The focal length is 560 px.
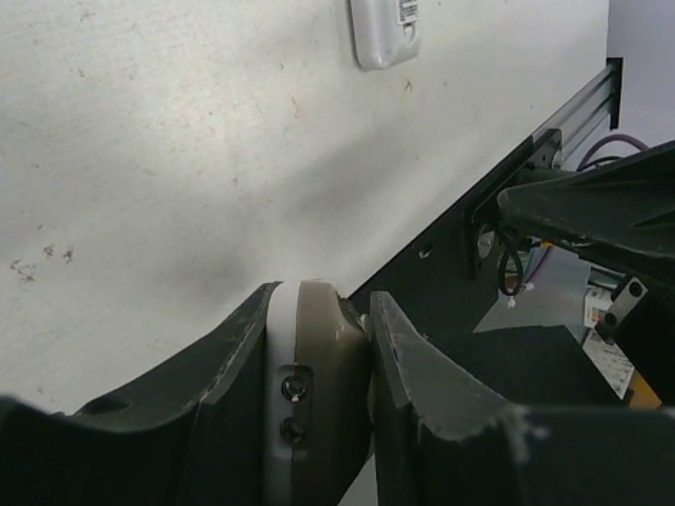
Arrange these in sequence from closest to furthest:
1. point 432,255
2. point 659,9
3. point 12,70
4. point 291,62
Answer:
point 12,70 → point 291,62 → point 432,255 → point 659,9

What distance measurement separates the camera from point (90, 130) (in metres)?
0.204

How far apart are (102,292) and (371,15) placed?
189 millimetres

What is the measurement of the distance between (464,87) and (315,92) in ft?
0.532

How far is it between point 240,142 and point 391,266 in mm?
160

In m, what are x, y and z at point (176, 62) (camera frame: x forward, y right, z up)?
(0.224, -0.065, 0.077)

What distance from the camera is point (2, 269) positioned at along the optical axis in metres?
0.191

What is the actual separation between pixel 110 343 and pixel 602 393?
0.661 feet

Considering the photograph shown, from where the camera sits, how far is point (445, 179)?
1.365 ft

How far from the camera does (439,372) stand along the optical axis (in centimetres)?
9.0

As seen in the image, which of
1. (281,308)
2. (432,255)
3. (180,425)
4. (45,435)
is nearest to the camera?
(45,435)

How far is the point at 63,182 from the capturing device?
200 mm

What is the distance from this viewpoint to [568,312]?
76.9 centimetres

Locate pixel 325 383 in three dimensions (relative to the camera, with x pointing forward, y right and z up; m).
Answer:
(0.110, -0.002, -0.025)

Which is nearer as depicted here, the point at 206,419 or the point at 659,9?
the point at 206,419

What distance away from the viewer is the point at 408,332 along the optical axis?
110mm

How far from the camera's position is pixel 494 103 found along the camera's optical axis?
0.453 m

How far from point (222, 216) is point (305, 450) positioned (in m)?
0.168

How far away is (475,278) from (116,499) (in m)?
0.458

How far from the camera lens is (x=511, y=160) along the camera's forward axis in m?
0.499

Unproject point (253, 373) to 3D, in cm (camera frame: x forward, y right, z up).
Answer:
(10.2, -1.5, -2.2)

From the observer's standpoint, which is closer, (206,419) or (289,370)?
(206,419)

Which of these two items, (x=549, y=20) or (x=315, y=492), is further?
(x=549, y=20)
